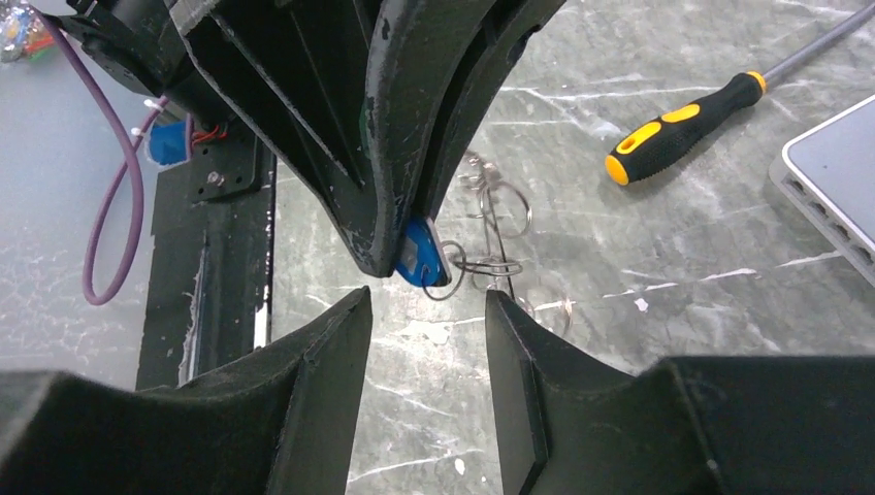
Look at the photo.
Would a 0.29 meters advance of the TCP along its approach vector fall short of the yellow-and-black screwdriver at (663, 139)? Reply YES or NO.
NO.
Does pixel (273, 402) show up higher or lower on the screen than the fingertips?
Lower.
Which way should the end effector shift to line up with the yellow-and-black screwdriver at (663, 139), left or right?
Right.
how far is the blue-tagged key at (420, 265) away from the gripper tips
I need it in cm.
2.8 centimeters.
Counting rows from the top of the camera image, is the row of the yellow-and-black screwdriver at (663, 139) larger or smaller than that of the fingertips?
Smaller.
